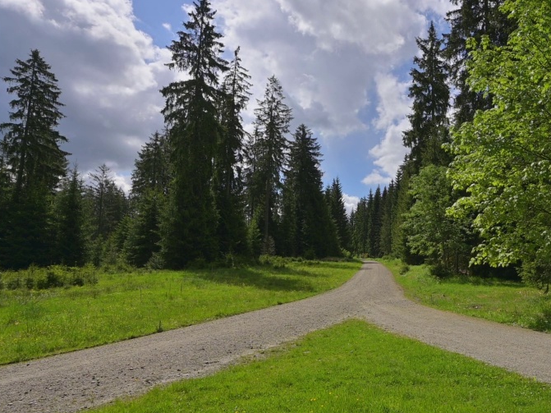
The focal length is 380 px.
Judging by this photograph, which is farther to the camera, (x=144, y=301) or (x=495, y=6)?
(x=495, y=6)

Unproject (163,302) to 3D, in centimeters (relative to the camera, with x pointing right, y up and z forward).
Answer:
(-409, -386, 1666)

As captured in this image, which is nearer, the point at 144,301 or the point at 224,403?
the point at 224,403

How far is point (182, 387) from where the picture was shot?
7.11 metres

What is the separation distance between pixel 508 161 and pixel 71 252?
33.0 m

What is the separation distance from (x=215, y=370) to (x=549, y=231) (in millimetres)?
9443

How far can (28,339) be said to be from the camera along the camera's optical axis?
1157 centimetres

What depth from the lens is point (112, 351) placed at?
410 inches

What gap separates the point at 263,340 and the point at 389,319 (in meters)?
4.80

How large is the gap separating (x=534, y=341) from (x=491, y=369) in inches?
127

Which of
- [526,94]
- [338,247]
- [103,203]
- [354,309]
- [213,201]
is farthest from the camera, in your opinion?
[103,203]

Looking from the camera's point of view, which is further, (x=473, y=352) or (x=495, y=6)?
(x=495, y=6)

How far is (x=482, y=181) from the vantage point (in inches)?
455

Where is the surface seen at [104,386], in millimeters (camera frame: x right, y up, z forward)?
(-2888, -3262, 7767)

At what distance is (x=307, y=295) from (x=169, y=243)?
13561 mm

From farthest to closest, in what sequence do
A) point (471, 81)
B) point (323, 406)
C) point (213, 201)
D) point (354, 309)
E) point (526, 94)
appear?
point (213, 201)
point (354, 309)
point (471, 81)
point (526, 94)
point (323, 406)

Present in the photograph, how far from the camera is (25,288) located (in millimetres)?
20838

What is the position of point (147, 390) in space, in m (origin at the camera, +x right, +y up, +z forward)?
(-2.06, -3.21, 7.29)

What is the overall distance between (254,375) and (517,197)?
852cm

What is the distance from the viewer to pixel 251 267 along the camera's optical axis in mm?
31520

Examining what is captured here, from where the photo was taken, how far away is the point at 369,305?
16168mm

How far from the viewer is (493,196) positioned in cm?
1124

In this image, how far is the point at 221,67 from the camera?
105 feet
